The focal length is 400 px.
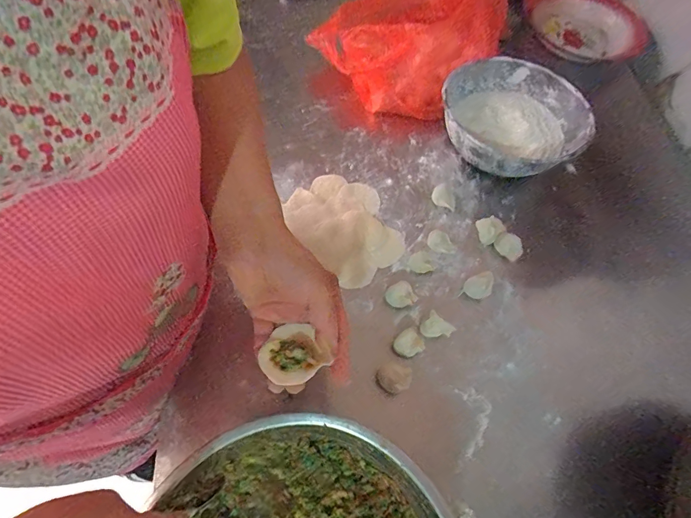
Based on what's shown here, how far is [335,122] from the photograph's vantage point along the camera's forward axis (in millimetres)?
662

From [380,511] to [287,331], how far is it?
0.193 m

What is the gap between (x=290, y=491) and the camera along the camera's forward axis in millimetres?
383

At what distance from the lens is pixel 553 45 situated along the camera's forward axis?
0.775 meters

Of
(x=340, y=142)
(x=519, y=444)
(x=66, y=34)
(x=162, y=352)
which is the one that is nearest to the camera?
(x=66, y=34)

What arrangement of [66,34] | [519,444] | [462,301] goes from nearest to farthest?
[66,34]
[519,444]
[462,301]

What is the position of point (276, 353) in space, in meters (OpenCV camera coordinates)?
(-0.059, 0.081, 0.341)

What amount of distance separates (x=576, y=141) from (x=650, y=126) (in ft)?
1.197

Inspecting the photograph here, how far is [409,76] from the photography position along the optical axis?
63.0 cm

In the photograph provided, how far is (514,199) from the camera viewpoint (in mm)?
607

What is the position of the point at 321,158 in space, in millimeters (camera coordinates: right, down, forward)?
(-37, -154, 606)

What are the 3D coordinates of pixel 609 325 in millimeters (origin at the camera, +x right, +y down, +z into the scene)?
(389, 98, 586)

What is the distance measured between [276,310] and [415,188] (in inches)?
13.50

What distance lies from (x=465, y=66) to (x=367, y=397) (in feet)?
1.746

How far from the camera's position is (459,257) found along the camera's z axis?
0.566 meters

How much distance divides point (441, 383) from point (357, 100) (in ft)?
1.526

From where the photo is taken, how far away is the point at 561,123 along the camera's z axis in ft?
2.132

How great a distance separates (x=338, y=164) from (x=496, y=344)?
0.344m

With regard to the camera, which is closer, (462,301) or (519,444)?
(519,444)

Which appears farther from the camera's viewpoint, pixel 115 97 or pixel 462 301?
pixel 462 301

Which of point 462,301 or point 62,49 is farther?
point 462,301

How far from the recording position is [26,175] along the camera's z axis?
0.166 metres

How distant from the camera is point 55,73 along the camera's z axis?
166 millimetres
